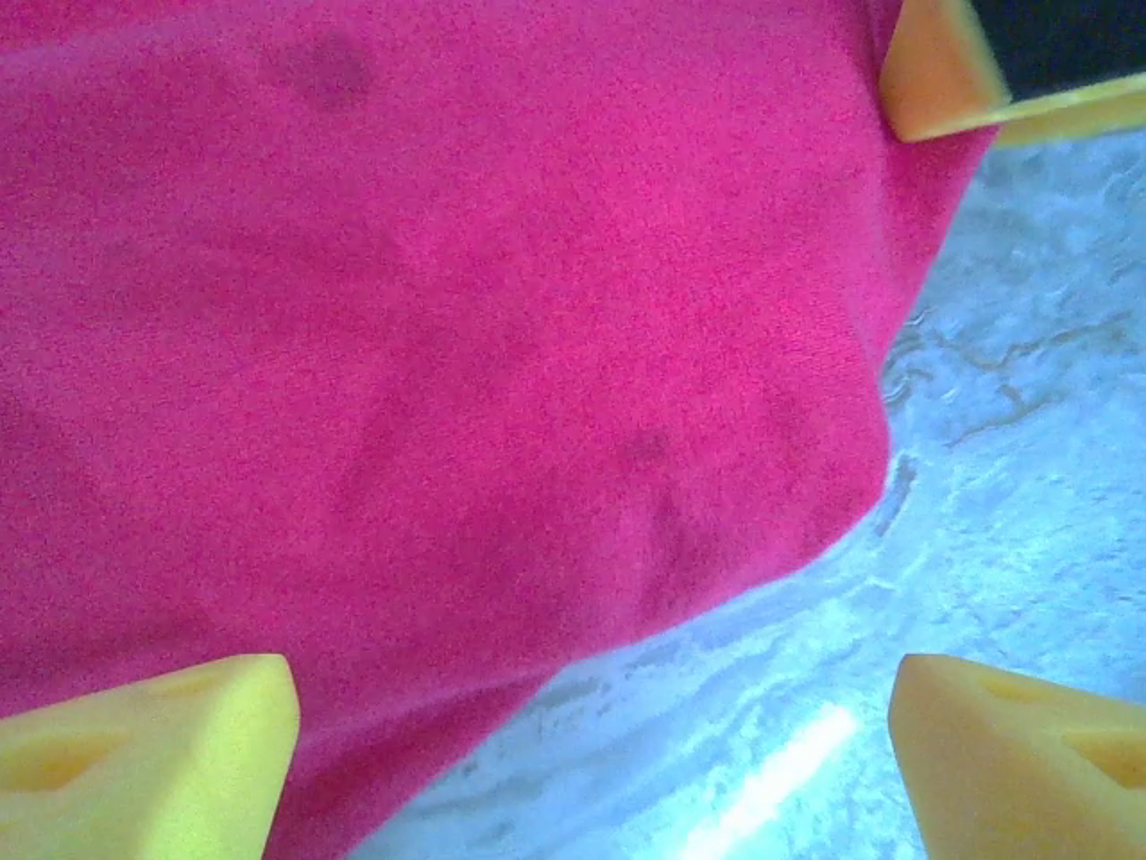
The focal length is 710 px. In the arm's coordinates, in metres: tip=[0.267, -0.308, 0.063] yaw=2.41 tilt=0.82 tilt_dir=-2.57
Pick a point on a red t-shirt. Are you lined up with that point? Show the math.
Red t-shirt: pixel (448, 335)
Going straight down, the gripper lands at: (535, 690)
Gap right in the picture ≈ -0.021 m
Gap up in the picture ≈ 0.059 m
Picture right, in the arm's axes = (cos(yaw), sin(yaw)) = (cos(2.41), sin(2.41)) = (-0.744, 0.668)
Picture up, in the arm's axes = (-sin(yaw), cos(yaw)) = (-0.668, -0.744)
Move = gap right * picture right + gap up * picture up = -0.021 * (-0.744, 0.668) + 0.059 * (-0.668, -0.744) = (-0.024, -0.058) m
New position = tip + move = (0.267, -0.308) + (-0.024, -0.058) = (0.243, -0.366) m
Distance to move = sqrt((-0.024)^2 + (-0.058)^2) = 0.063 m
Lined up (within 0.02 m)? 0.063 >= 0.02, so no
